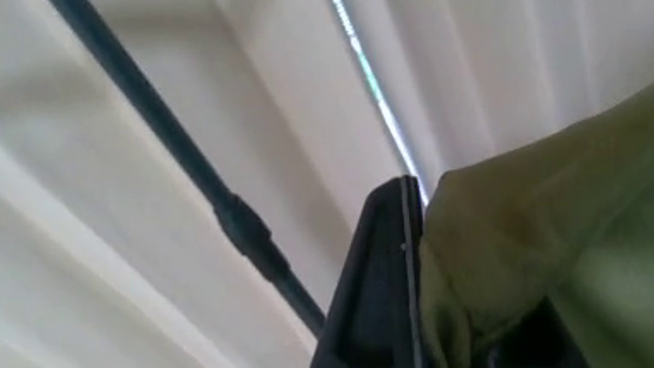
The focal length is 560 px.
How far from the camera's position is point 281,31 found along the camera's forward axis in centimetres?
57.9

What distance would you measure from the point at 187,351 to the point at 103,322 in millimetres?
146

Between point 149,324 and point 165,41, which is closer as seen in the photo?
point 165,41

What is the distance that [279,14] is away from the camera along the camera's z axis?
56.5cm

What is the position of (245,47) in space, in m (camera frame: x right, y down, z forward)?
(-0.079, -0.138, 0.584)

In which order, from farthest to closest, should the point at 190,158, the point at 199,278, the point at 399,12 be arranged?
the point at 199,278, the point at 399,12, the point at 190,158

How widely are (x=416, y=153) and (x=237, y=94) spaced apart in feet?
0.788

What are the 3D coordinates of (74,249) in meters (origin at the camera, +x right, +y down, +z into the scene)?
(-0.314, 0.083, 0.728)

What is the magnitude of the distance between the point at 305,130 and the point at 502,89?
0.244m

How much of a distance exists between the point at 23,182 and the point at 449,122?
1.611 feet

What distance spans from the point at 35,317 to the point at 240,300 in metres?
0.278

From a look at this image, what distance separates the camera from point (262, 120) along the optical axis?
0.636m

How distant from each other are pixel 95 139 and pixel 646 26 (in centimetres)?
63.0

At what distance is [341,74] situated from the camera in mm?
617

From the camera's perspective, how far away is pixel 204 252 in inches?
30.18

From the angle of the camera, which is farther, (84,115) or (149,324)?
(149,324)

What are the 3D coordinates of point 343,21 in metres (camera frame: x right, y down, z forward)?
(0.019, -0.163, 0.572)

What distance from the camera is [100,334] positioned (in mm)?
848

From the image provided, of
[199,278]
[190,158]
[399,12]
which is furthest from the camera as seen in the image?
[199,278]

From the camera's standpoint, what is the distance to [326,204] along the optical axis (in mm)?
738

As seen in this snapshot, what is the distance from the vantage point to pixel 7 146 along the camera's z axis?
0.605 m

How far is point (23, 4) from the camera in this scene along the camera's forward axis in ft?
1.704

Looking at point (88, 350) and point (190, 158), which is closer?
point (190, 158)
